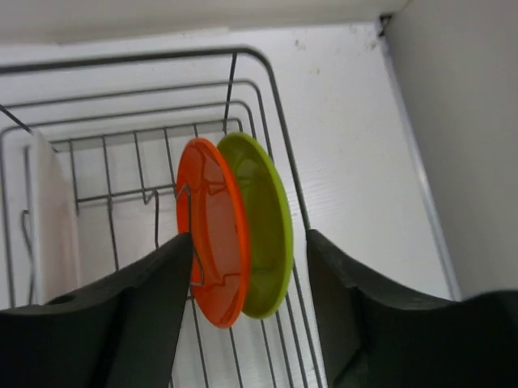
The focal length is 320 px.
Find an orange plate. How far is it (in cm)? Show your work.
Pixel: (218, 218)
Opposite edges: (202, 138), (228, 326)
Size in the image = √((228 - 202)² + (326 - 138)²) = 190 px
True size ≈ 13.6 cm
Distance = focal length × true size / size in the image = 320 × 13.6 / 190 = 22.9 cm
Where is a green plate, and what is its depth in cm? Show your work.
Pixel: (261, 187)
Opposite edges: (247, 135), (274, 312)
Size in the image = √((274 - 247)² + (312 - 135)²) = 179 px
True size ≈ 12.7 cm
Distance = focal length × true size / size in the image = 320 × 12.7 / 179 = 22.7 cm
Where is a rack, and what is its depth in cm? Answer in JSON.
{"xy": [119, 121], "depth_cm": 33.9}
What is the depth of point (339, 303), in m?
0.09
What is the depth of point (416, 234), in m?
0.37
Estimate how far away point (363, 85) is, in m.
0.40
